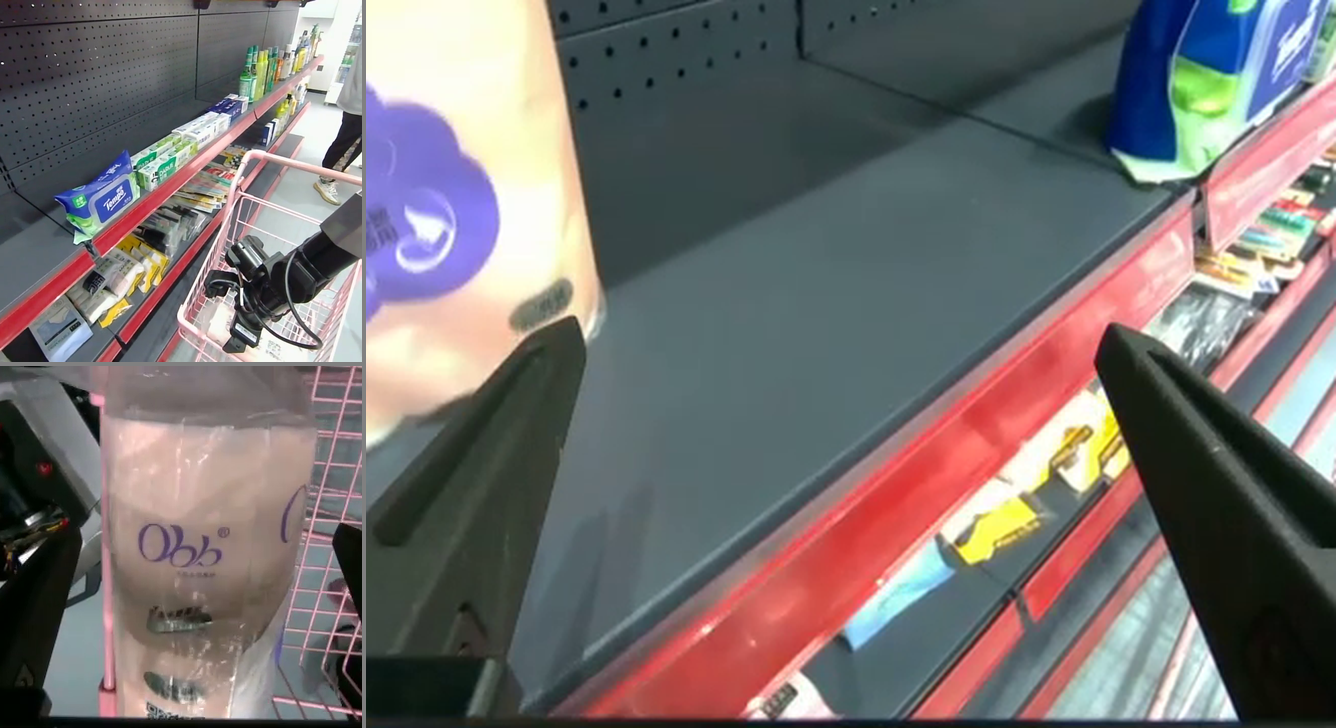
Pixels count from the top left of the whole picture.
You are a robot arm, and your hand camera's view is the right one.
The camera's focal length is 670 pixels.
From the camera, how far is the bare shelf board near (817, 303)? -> 26.7 centimetres.
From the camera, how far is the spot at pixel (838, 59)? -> 46.5 centimetres.
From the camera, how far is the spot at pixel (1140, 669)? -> 98.5 centimetres.
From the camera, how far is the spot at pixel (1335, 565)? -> 8.1 centimetres.
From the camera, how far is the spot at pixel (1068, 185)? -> 33.8 centimetres.
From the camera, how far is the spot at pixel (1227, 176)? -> 35.9 centimetres.
